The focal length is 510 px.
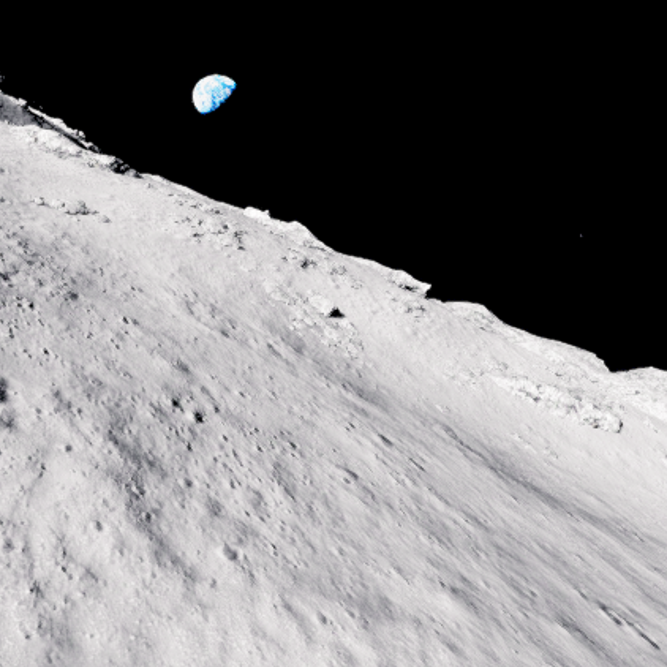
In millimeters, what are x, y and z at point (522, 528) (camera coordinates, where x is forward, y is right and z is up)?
(22131, 8138, -8280)

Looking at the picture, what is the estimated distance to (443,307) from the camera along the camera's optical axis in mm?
63627

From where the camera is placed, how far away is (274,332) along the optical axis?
35836 millimetres

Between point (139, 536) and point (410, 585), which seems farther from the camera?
point (410, 585)

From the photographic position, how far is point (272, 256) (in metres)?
49.6

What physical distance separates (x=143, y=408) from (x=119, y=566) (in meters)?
6.83

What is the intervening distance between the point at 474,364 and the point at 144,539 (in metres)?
41.3

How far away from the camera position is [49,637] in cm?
937

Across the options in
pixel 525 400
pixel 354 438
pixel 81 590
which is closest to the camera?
pixel 81 590

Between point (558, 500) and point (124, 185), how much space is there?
163ft

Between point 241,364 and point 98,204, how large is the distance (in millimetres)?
27554

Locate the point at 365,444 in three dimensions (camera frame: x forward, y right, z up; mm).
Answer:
(23342, 1516, -4946)

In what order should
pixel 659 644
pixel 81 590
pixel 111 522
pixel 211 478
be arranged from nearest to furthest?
1. pixel 81 590
2. pixel 111 522
3. pixel 211 478
4. pixel 659 644

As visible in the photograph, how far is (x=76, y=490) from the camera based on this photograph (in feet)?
41.9

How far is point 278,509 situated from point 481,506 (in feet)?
35.4

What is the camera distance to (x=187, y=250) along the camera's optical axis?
4265 cm

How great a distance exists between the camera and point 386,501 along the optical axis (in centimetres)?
1893

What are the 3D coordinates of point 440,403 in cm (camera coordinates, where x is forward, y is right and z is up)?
(3922, 829, -530)

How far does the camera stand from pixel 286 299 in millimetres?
42005

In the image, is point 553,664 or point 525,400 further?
point 525,400

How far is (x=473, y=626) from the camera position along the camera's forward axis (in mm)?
14164

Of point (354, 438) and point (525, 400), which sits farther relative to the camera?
point (525, 400)

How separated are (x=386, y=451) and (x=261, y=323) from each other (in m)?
16.0
